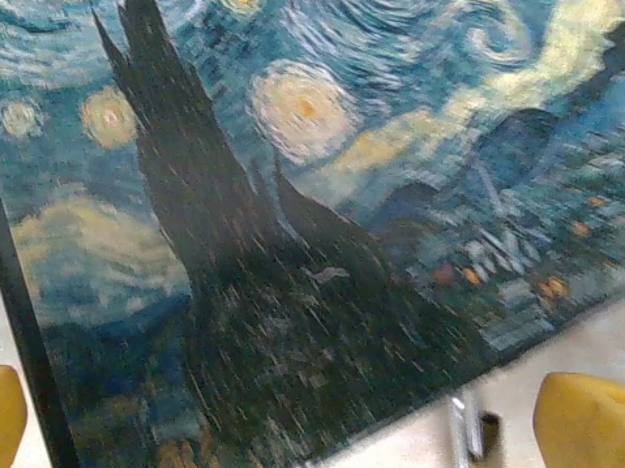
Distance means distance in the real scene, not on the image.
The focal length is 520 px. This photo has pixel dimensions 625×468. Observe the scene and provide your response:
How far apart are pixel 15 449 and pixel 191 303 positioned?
47mm

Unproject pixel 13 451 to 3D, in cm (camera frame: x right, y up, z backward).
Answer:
(-5.5, -4.0, -9.1)

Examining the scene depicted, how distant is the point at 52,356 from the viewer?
110 mm

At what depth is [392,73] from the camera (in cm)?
16.0

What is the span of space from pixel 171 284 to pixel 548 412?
83 millimetres

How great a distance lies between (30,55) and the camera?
0.121 metres

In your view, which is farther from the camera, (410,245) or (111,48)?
(410,245)

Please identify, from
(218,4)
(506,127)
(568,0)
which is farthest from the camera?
(568,0)

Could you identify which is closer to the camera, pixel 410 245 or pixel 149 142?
pixel 149 142

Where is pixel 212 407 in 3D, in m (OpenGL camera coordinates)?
(-0.024, -0.041, -0.121)

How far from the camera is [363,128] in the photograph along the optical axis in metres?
0.152

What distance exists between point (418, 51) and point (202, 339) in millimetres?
112

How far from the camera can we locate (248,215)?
133 millimetres

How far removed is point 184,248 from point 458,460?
17.6 centimetres

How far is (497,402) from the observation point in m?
0.251

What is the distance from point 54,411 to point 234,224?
59 mm

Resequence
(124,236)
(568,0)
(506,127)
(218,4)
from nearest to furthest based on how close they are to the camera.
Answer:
(124,236) → (218,4) → (506,127) → (568,0)

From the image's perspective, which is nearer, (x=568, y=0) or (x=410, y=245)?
(x=410, y=245)

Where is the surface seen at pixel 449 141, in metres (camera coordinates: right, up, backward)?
(0.043, 0.029, -0.163)

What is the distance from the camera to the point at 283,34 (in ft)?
0.488

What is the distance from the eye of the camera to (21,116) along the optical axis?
11.8 centimetres

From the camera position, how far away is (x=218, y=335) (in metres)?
0.124

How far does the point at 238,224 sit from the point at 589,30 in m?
0.161
